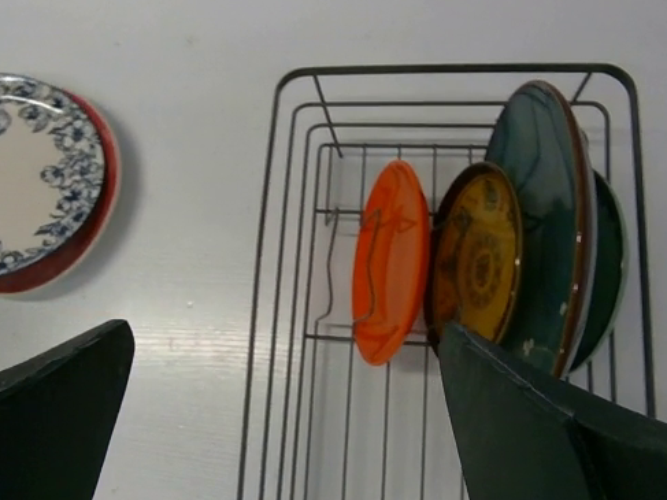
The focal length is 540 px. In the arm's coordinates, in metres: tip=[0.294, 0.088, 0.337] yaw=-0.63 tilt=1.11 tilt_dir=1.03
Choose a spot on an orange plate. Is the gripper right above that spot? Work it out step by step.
Orange plate: at (391, 263)
Where the gripper would land: (367, 374)
Offset right in the image ≈ 0.025 m
Offset up in the image ≈ 0.073 m
Image right, in the arm's axes = (cos(yaw), sin(yaw)) = (cos(-0.63), sin(-0.63)) = (0.808, -0.589)
Image up, in the arm's axes = (-sin(yaw), cos(yaw)) = (0.589, 0.808)
Move = offset right × image right + offset up × image up = 0.025 × (0.808, -0.589) + 0.073 × (0.589, 0.808) = (0.063, 0.044) m
Goal = tip + move = (0.294, 0.088) + (0.063, 0.044) = (0.357, 0.132) m
Length of the move = √(0.063² + 0.044²) = 0.077 m
Lined up (within 0.02 m)? 0.077 ≥ 0.02, so no
